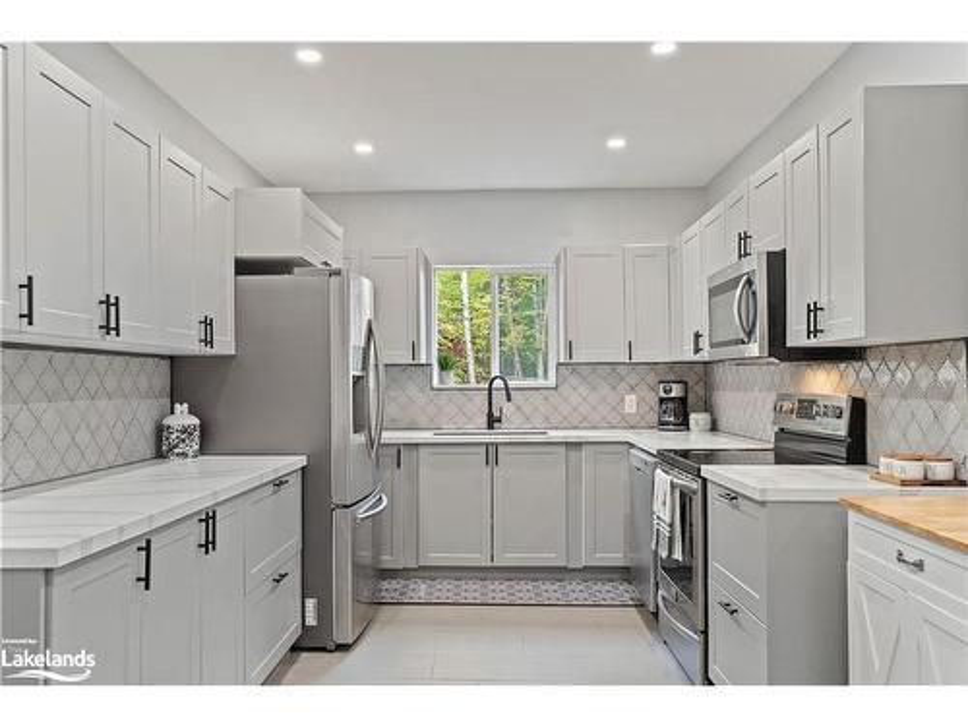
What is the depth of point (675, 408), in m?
4.898
